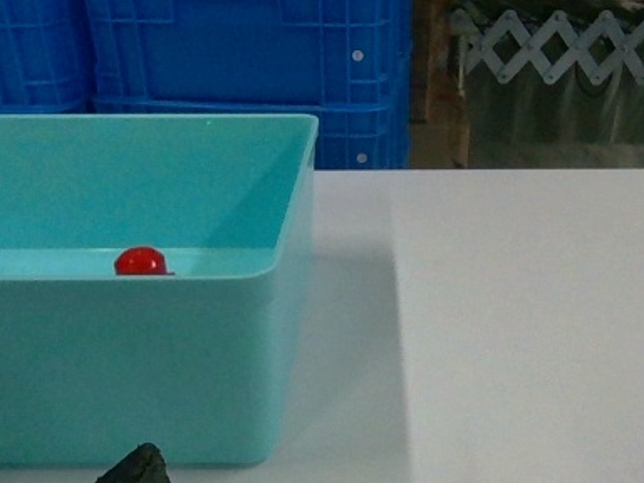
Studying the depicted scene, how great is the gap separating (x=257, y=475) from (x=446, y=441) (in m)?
0.091

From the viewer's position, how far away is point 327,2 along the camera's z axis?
2.121 ft

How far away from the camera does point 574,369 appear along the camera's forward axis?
1.200 ft

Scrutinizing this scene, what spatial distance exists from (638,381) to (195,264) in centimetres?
29.7

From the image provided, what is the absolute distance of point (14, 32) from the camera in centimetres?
67.5

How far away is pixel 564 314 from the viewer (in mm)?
416

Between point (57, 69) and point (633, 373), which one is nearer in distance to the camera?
point (633, 373)

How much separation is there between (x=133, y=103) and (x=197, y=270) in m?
0.321

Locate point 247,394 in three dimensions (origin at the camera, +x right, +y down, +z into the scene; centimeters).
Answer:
(-3.1, 6.5, 28.6)

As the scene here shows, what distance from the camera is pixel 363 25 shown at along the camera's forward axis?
65.3cm

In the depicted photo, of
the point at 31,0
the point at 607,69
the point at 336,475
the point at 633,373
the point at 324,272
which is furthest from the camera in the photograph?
the point at 607,69

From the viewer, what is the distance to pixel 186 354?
0.274 m

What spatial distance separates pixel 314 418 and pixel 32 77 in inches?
20.38

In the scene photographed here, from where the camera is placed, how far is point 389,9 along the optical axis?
2.221 ft

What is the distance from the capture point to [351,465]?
30.7 centimetres

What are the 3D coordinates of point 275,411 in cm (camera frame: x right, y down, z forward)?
(-2.1, 7.8, 30.6)

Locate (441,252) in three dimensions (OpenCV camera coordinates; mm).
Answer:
(89, 9, 494)

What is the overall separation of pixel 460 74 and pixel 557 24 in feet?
0.822

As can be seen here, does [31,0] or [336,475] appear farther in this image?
[31,0]

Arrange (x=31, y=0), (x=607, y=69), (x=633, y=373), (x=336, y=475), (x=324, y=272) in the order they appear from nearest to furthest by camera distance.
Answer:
(x=336, y=475), (x=633, y=373), (x=324, y=272), (x=31, y=0), (x=607, y=69)

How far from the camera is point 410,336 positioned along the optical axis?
0.398 metres

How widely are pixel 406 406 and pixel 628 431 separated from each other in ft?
0.366
